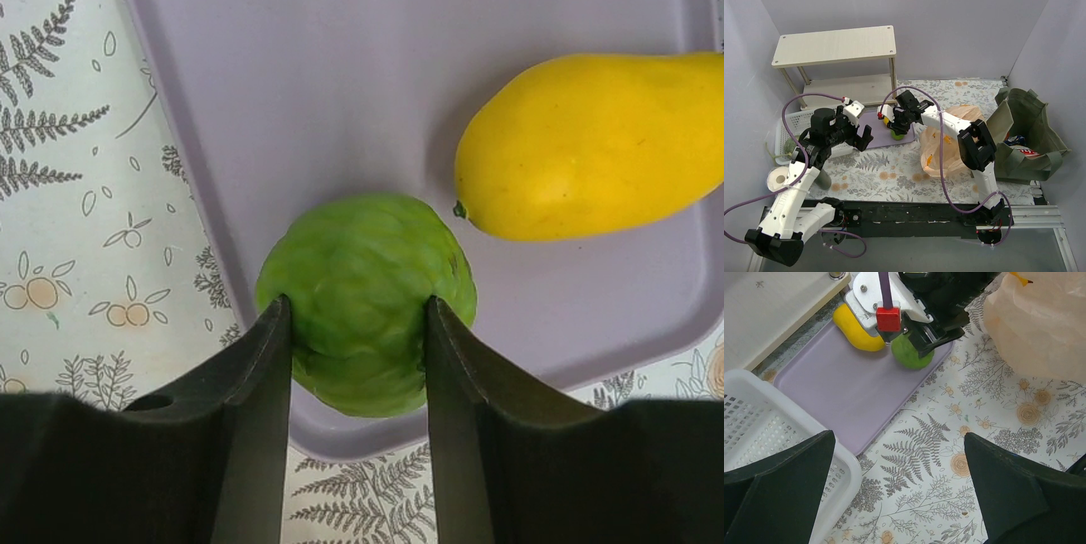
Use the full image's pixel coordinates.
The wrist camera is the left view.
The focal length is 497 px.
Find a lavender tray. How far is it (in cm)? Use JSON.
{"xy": [380, 52], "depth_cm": 19.1}
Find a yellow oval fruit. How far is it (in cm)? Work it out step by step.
Pixel: (602, 141)
Endpoints: (598, 55), (610, 232)
Size in pixels = √((610 - 598)² + (232 - 55)²) = 177 px
Physical size ≈ 6.1 cm
Depth = focal length · physical size / size in pixels = 497 · 6.1 / 177 = 17.1 cm
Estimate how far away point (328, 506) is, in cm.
23.4
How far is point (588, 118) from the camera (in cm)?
15.6
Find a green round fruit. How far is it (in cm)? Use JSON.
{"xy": [366, 254], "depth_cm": 14.1}
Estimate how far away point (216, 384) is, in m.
0.083
